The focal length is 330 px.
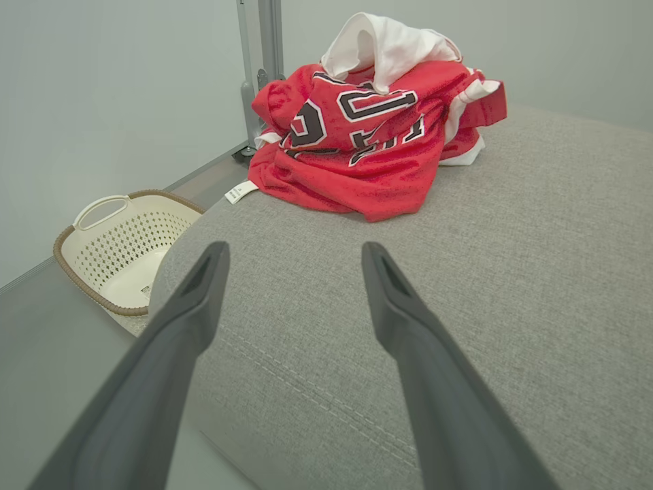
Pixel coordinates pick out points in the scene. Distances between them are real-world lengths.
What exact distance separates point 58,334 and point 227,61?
0.672 meters

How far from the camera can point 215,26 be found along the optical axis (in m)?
0.687

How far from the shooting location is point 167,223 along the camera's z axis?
0.654 metres

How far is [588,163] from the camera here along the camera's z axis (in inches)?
12.57

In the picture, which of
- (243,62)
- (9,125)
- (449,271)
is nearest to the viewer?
(449,271)

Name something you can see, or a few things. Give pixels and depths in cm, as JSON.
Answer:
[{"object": "basket", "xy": [85, 256], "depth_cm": 55.8}, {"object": "garment", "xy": [373, 136], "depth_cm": 26.5}]

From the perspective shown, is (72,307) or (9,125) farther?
(72,307)

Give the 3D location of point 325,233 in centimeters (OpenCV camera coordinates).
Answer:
(-0.1, -0.9, 25.5)

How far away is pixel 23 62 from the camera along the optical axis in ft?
1.406

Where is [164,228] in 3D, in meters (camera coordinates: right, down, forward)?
(-0.336, -0.034, 0.657)

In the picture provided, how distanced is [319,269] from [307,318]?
0.036m

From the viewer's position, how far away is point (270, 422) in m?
0.196

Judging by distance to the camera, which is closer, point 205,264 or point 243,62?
point 205,264

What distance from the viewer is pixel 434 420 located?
68 millimetres

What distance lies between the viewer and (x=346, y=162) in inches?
10.76

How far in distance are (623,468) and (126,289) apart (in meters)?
0.681

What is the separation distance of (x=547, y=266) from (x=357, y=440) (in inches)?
6.43

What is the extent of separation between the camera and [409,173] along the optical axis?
262 millimetres
